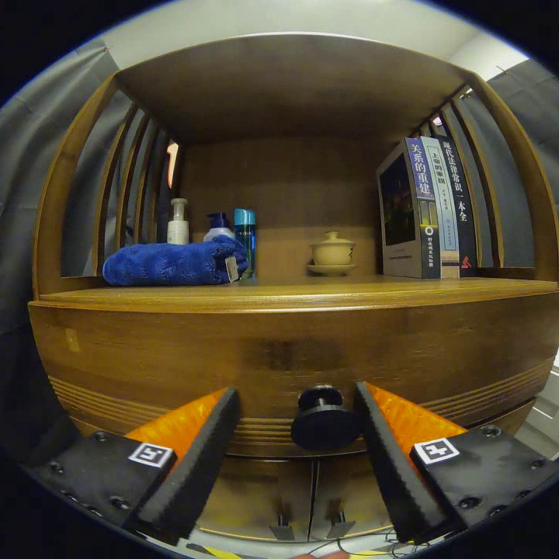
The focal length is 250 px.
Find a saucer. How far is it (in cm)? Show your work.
Position in the image: (330, 270)
Edge pixels: (309, 269), (350, 270)
Span in pixels = sqrt((350 - 309)^2 + (270 - 269)^2) = 41 px
Actual span ≈ 8.1 cm
Distance = focal length * actual span / span in pixels = 250 * 8.1 / 41 = 49.4 cm
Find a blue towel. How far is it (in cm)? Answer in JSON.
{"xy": [144, 265], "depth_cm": 28.4}
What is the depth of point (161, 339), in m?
0.150
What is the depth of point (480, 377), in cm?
16.0
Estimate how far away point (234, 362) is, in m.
0.151
